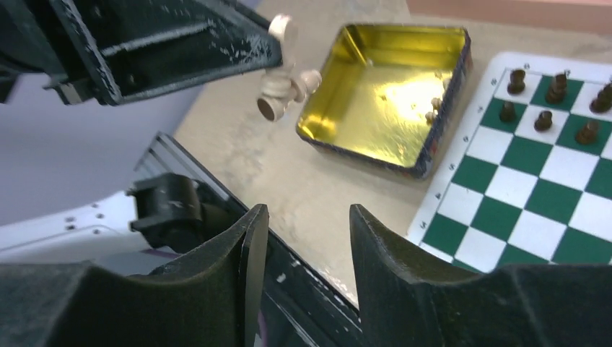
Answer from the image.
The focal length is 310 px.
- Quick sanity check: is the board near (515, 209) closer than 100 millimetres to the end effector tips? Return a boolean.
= false
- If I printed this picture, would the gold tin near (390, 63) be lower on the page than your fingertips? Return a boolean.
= false
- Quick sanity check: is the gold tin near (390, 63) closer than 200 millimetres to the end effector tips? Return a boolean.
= false
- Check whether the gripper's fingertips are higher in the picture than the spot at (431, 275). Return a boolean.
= true
